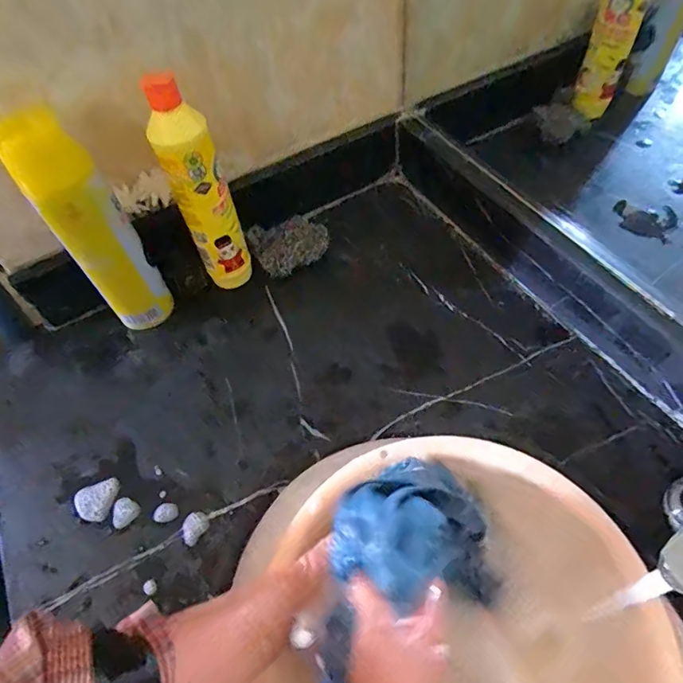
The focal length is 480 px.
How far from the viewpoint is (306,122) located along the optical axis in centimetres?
57.5

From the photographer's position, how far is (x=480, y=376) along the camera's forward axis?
1.616 feet

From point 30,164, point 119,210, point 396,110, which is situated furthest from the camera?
point 396,110

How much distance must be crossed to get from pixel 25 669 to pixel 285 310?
1.271 ft

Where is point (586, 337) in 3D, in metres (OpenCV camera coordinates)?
(0.252, -0.005, 0.497)

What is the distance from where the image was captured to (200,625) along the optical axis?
32.5 cm

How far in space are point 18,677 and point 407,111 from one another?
25.51 inches

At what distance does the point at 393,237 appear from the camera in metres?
0.616

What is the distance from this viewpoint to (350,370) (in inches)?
20.16

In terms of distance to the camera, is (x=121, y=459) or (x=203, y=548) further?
(x=121, y=459)

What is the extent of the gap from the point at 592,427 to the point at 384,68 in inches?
18.22

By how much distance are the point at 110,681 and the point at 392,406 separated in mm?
306

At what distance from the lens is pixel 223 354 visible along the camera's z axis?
533 millimetres

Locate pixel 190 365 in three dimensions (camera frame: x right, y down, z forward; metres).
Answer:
(-0.167, 0.027, 0.536)

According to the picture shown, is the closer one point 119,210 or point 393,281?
point 119,210

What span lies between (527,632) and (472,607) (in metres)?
0.051

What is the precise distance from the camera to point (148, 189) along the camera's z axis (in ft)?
1.657

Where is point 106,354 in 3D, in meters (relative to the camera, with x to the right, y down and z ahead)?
(-0.274, 0.015, 0.563)

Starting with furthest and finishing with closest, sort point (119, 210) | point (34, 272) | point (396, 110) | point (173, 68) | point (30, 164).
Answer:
1. point (396, 110)
2. point (34, 272)
3. point (119, 210)
4. point (173, 68)
5. point (30, 164)

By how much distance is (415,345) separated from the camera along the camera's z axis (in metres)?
0.520

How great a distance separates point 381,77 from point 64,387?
0.519 meters

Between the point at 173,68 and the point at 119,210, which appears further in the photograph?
the point at 119,210

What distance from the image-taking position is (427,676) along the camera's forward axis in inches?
11.59
